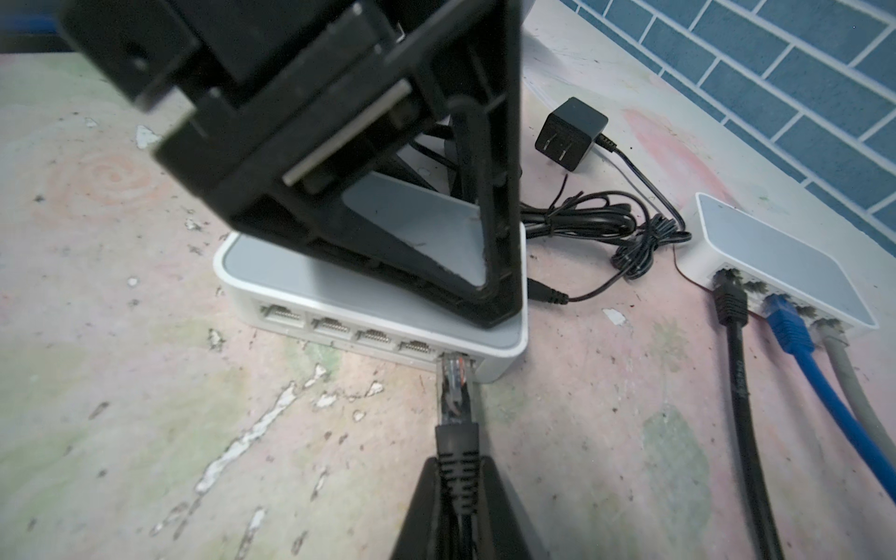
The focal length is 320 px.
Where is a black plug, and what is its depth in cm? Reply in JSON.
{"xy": [574, 127], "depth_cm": 21.8}
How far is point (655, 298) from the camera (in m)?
0.180
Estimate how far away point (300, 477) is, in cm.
9.1
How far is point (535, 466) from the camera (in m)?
0.111
